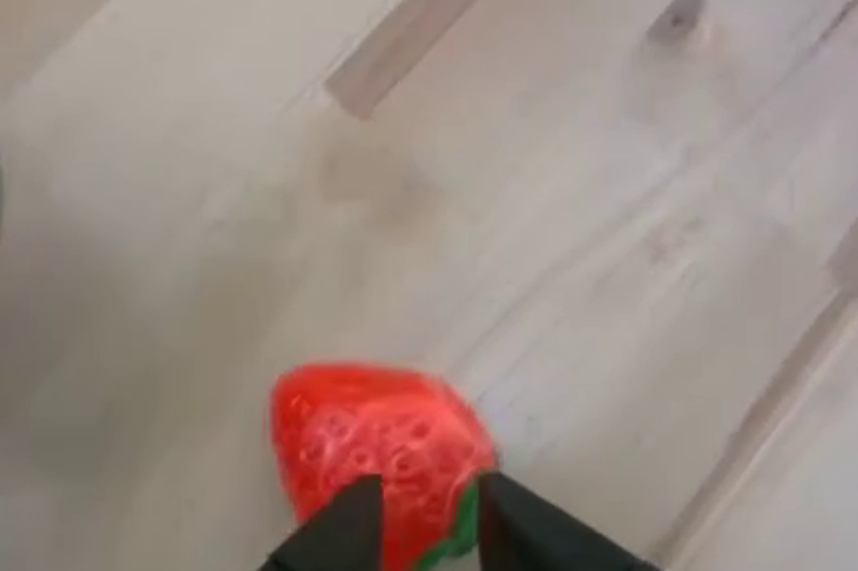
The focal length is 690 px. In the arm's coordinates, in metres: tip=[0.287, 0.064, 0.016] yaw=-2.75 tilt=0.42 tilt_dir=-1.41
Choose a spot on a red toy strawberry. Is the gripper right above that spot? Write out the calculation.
Red toy strawberry: at (367, 445)
Where the gripper would land: (424, 492)
Gap right in the picture: about -0.010 m
Gap up in the picture: about 0.008 m
Picture right, in the arm's axes = (cos(yaw), sin(yaw)) = (cos(-2.75), sin(-2.75)) = (-0.924, -0.382)
Picture up, in the arm's axes = (-sin(yaw), cos(yaw)) = (0.382, -0.924)
Move = gap right * picture right + gap up * picture up = -0.010 * (-0.924, -0.382) + 0.008 * (0.382, -0.924) = (0.012, -0.004) m
New position = tip + move = (0.287, 0.064) + (0.012, -0.004) = (0.299, 0.060) m
Distance to move = sqrt(0.012^2 + (-0.004)^2) = 0.013 m
Lined up (within 0.02 m)? 0.013 < 0.02, so yes
